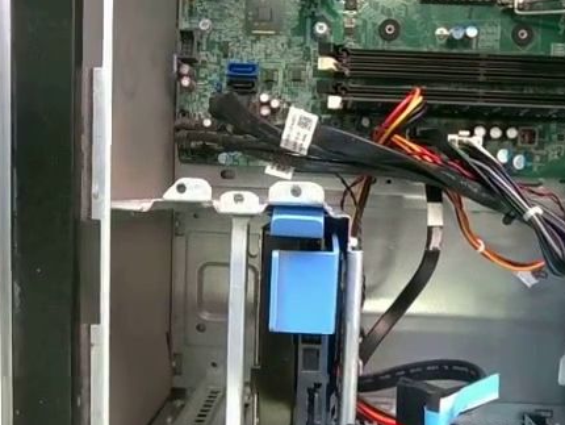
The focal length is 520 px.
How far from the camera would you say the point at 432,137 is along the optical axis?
27.4 cm

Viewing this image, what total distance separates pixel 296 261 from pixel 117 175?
0.092m

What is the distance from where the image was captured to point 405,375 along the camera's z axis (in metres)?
0.208

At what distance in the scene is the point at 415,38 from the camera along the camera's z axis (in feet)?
0.972

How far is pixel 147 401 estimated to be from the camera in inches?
10.41

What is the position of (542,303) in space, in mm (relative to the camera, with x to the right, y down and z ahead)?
(161, 56, 314)

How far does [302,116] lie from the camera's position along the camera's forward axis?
224 mm

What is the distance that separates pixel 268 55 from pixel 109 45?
158mm

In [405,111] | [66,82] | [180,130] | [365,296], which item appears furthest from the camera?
[365,296]

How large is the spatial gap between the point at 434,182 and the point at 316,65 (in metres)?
0.104

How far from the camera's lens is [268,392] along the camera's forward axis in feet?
0.562

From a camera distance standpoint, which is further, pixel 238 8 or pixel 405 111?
pixel 238 8

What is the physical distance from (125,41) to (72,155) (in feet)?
0.307

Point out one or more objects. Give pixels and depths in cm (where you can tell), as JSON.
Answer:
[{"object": "light blue flat cable", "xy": [444, 403]}, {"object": "cage walls", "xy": [234, 346], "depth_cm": 17.0}]

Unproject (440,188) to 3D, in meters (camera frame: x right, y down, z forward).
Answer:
(0.078, -0.012, 0.254)

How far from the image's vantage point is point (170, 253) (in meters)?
0.317

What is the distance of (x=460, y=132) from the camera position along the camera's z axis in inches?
10.84

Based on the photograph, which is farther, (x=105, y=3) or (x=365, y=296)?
(x=365, y=296)
